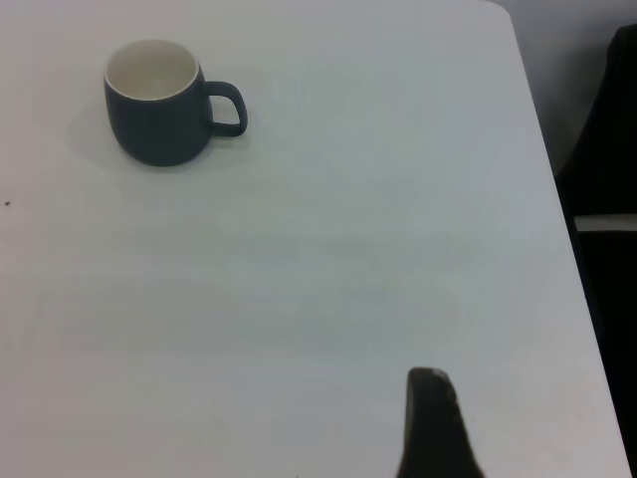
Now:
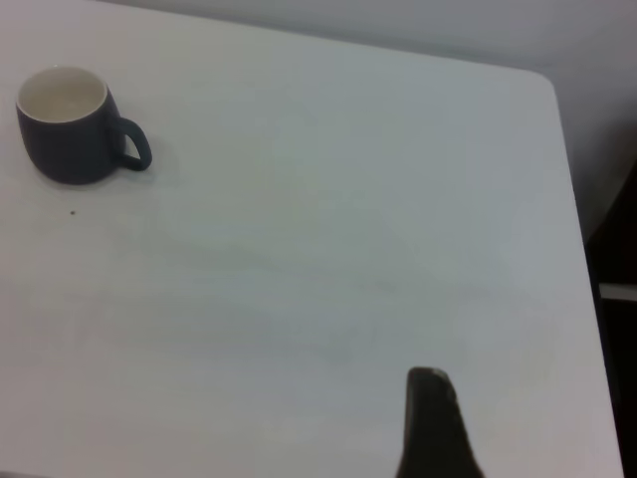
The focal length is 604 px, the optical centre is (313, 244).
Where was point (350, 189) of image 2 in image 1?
[306, 148]
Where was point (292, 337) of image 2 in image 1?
[259, 312]
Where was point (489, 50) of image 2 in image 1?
out of view
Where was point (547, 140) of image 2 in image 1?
[508, 74]
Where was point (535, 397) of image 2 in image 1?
[518, 344]
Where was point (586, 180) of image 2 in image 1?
[553, 112]
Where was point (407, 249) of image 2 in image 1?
[372, 205]
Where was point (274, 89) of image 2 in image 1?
[214, 48]
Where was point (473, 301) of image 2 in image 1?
[445, 252]
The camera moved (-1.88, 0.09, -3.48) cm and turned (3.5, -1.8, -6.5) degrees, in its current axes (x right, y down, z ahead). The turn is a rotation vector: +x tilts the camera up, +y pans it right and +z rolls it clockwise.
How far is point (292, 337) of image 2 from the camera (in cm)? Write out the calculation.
Same point in image 1: (259, 312)
Lens distortion: small
Without the rotation = (259, 312) rotated by (-3.5, 1.8, 6.5) degrees = (268, 344)
Shift in x = 268 - 292 = -24 px
Pixels from centre = 268 - 313 = -45 px
Depth = (focal length × move right - pixels from centre × move ahead) / shift = (604 × (-1.88) - (-45) × (-3.48)) / (-24) = (-1135.52 - 156.6) / (-24) = -1292.12 / (-24) = 53.8 cm
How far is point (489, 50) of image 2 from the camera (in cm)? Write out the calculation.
Same point in image 1: out of view, so can't triangulate
Depth by eye ≈ 79.7 cm
